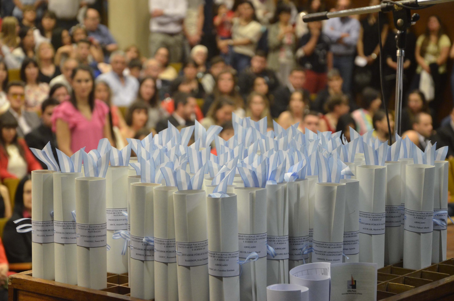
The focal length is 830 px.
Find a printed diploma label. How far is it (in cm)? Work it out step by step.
Pixel: (192, 253)
Opposite edges: (176, 255), (207, 252)
Size in pixels = sqrt((207 - 176)**2 + (255 - 252)**2) = 31 px
Physical size ~ 8.8 cm
Depth = focal length * physical size / size in pixels = 830 * 8.8 / 31 = 235.6 cm
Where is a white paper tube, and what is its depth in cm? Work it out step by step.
Pixel: (98, 224)
Opposite edges: (90, 177), (92, 287)
Size in pixels = sqrt((92 - 90)**2 + (287 - 177)**2) = 110 px
Physical size ~ 33.5 cm
Depth = focal length * physical size / size in pixels = 830 * 33.5 / 110 = 252.8 cm
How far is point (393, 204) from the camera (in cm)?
278.3
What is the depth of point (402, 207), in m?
2.81
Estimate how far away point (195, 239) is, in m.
2.36
